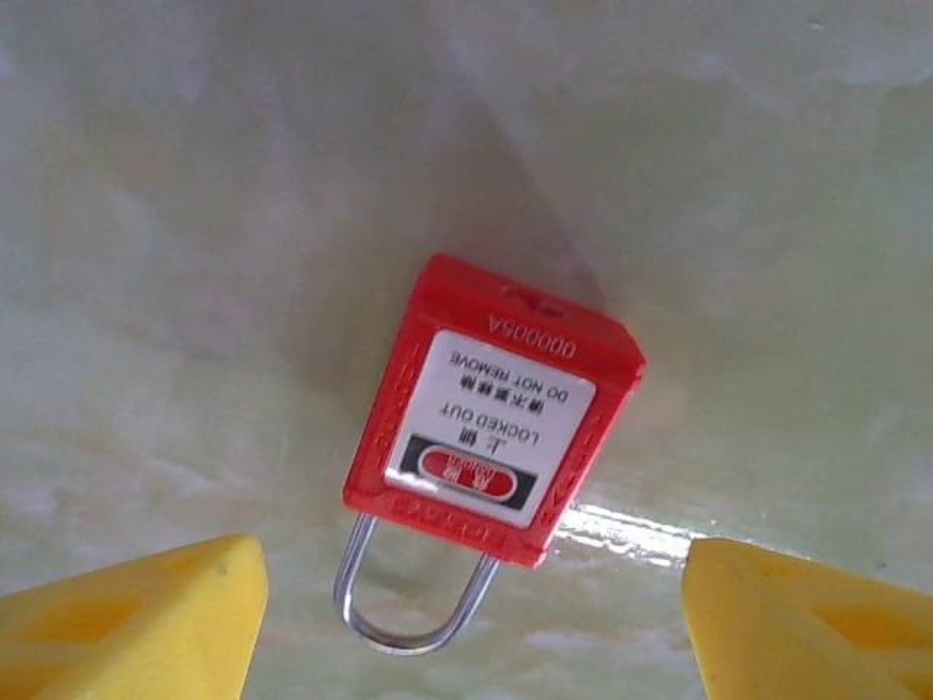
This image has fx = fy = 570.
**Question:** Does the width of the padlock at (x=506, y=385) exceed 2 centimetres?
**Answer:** Yes.

